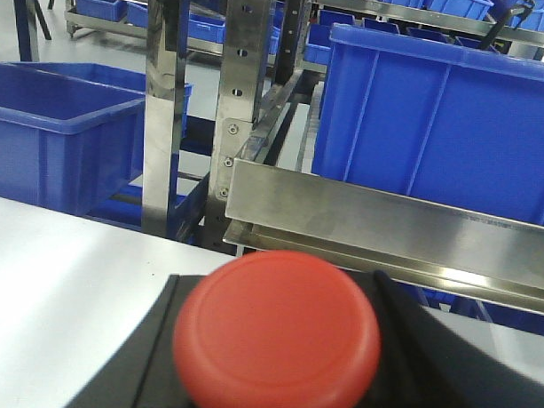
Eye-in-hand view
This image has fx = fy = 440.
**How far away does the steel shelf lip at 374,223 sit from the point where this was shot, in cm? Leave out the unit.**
46

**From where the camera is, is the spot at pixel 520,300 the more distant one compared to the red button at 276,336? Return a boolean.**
True

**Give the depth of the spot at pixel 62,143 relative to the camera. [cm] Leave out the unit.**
60

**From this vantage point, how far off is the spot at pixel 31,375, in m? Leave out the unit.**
0.40

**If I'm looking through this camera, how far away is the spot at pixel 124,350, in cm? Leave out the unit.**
9

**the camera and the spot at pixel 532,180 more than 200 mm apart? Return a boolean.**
True

